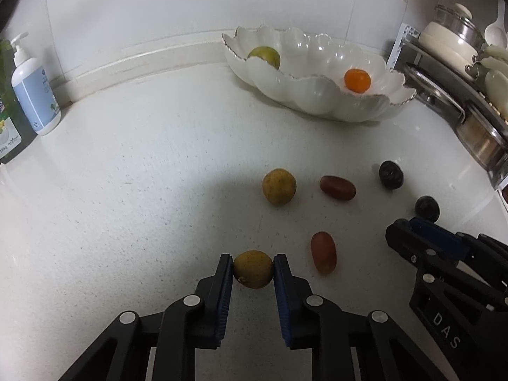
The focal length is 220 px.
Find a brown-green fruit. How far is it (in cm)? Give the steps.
Pixel: (279, 184)
Edges: (269, 172), (289, 200)
Span in the image = sqrt((289 - 269)^2 + (200 - 172)^2) = 34 px
True span: about 2.5 cm
Depth = focal length * true span / span in the image = 220 * 2.5 / 34 = 16.2 cm
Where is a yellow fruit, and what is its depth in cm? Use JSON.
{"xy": [267, 53], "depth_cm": 24.3}
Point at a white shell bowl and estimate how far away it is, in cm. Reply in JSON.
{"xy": [308, 83], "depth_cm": 16.9}
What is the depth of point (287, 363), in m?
0.10
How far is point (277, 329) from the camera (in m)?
0.12
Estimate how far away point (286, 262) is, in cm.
10.6
